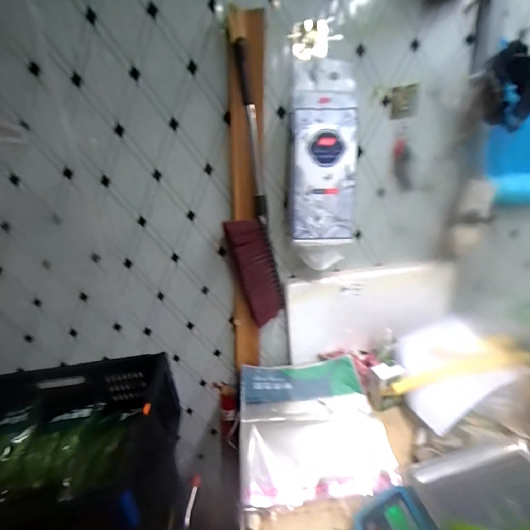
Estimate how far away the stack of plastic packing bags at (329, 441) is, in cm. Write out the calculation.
Edges: (239, 463), (398, 463)
Physical span: about 36.8 cm
Apparent span = 398 - 239 = 159 px
Focal length: about 330 px
Depth = focal length * physical span / apparent span = 330 * 36.8 / 159 = 76.4 cm
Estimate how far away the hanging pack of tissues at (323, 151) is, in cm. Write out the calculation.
Edges: (328, 58), (317, 270)
Physical span: about 45.0 cm
Apparent span = sqrt((328 - 317)^2 + (270 - 58)^2) = 212 px
Depth = focal length * physical span / apparent span = 330 * 45.0 / 212 = 70.0 cm
